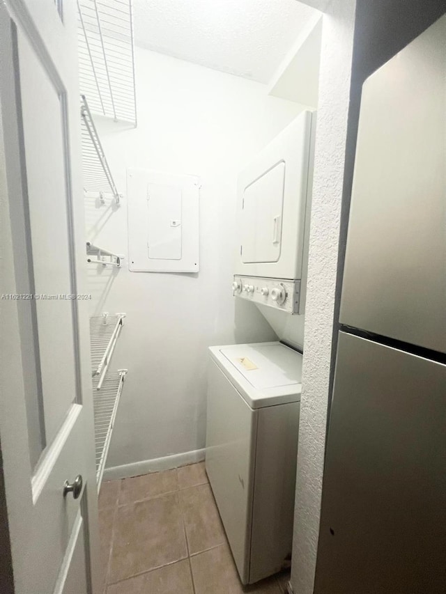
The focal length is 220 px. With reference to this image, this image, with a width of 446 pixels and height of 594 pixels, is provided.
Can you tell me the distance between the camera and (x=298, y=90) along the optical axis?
1.58m

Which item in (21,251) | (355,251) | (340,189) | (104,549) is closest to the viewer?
(21,251)

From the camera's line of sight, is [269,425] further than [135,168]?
No

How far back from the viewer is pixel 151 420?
5.79 feet

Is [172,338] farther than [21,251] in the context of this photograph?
Yes

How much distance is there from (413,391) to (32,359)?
0.81 metres

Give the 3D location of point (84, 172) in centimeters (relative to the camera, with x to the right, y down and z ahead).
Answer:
(-88, -79, 142)

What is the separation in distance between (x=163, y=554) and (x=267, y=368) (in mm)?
1203

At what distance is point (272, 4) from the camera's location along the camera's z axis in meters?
1.20

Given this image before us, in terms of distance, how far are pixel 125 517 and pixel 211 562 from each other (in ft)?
2.03

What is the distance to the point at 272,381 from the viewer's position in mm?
1165

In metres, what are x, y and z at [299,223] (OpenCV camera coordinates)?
(0.36, -0.35, 1.05)

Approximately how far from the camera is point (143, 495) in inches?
63.4

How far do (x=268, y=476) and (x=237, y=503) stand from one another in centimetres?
26

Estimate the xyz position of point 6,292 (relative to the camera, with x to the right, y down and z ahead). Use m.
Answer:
(-0.33, -0.01, 0.34)

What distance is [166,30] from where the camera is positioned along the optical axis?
1.35 metres

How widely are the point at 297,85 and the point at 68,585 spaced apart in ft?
8.40

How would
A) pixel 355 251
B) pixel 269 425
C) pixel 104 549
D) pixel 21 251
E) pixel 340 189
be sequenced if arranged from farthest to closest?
pixel 104 549 > pixel 269 425 > pixel 340 189 > pixel 355 251 > pixel 21 251

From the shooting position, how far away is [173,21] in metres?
1.29

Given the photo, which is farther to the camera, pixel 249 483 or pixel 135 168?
pixel 135 168

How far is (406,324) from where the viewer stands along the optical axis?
0.51m

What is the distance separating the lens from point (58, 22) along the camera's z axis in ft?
1.83

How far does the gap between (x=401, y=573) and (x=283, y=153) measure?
4.93ft
